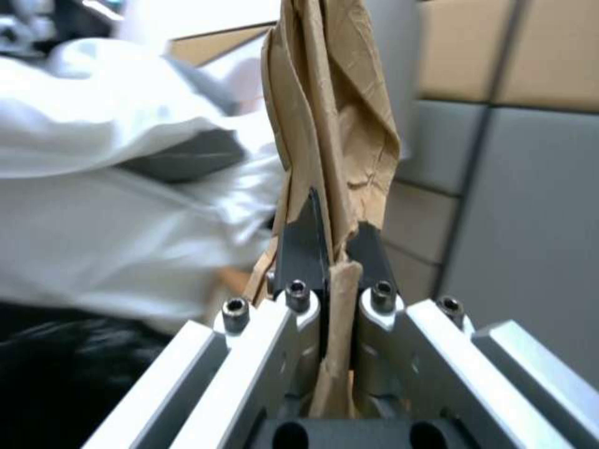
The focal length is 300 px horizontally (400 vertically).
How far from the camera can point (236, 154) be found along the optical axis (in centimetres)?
83.2

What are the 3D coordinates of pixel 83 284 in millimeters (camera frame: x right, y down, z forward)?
(-401, 83, 550)

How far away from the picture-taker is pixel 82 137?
1.703ft

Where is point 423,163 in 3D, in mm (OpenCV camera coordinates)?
(289, -108, 715)

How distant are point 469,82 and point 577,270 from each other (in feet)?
1.14

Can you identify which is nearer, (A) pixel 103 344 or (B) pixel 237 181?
(A) pixel 103 344

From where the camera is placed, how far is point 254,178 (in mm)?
844

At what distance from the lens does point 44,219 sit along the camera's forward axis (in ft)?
1.65

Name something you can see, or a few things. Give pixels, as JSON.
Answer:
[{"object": "bag", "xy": [331, 137]}]

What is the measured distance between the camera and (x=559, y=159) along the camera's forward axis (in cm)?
55.1

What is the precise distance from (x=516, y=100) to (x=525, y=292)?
11.37 inches

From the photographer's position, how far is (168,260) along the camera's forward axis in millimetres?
666

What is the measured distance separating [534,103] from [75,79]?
891 millimetres

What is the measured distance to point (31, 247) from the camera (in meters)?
0.49

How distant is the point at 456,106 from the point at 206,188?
2.046 ft

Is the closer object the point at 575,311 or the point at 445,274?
the point at 575,311

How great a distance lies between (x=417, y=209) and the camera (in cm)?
71.1
